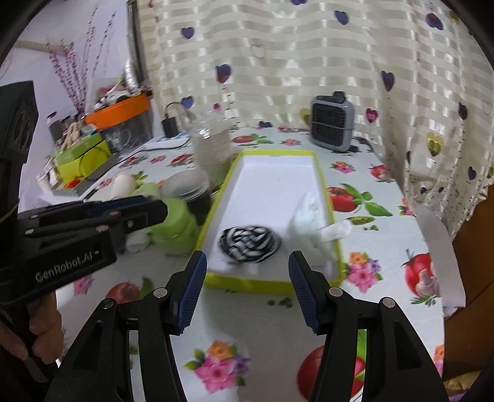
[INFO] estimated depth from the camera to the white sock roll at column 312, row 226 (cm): 18.1
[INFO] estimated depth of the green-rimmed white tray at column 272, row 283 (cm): 16.4
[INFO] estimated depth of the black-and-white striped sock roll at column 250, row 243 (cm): 20.9
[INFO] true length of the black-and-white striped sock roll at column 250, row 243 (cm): 7.4
